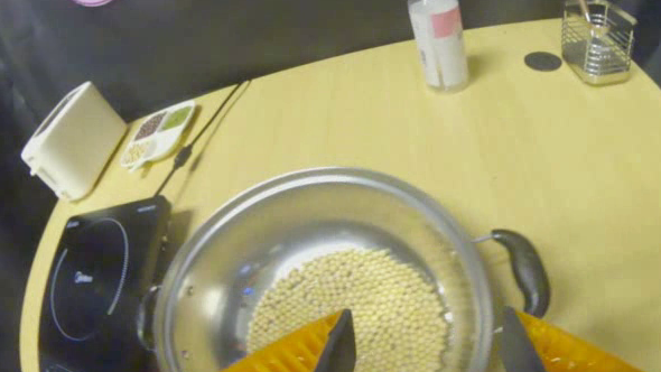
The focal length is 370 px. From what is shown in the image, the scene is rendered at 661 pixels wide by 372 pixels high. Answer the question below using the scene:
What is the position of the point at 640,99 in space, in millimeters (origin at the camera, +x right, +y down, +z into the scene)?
(372, -123, 307)

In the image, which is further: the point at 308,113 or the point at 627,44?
the point at 308,113

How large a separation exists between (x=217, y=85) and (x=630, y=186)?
0.72 m

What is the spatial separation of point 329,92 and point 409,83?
127 millimetres

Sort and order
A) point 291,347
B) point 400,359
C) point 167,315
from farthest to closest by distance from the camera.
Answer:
1. point 167,315
2. point 400,359
3. point 291,347

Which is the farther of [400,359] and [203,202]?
[203,202]

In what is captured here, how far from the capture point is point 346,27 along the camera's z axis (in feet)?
1.86

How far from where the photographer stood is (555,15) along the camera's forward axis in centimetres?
47.1

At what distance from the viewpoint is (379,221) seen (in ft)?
0.98

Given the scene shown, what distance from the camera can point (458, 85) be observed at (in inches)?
16.91

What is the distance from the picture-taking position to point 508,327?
0.12 metres

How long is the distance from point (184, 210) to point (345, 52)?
0.41 metres

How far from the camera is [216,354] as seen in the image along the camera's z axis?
28.8 centimetres

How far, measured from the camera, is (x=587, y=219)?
258 millimetres

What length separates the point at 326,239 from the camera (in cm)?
34.0

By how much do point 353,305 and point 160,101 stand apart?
66.3 centimetres

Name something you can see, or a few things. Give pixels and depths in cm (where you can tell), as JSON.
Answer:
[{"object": "bottle", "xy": [437, 28], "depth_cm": 36.4}, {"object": "steel pot", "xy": [269, 252], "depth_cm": 34.7}, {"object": "black induction cooktop", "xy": [95, 297]}, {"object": "glass holder", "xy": [597, 39]}]

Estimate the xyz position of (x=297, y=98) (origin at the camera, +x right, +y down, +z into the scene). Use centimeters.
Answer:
(-5.8, -15.9, 56.9)
